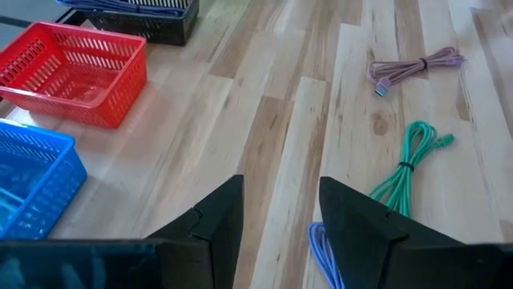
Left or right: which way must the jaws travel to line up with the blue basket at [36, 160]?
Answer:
left
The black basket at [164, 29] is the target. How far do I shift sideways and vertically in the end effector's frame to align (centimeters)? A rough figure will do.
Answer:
left 14 cm, then up 9 cm
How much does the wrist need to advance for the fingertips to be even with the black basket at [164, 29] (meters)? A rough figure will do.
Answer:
0.31 m
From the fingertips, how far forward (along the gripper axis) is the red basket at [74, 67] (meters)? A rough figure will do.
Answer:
0.28 m
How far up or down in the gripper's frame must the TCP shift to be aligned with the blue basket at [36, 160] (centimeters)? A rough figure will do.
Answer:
down 5 cm
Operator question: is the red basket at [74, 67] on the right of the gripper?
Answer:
no
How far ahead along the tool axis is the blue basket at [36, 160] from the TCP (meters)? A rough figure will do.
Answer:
0.16 m
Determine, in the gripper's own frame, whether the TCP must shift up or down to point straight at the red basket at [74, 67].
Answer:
up
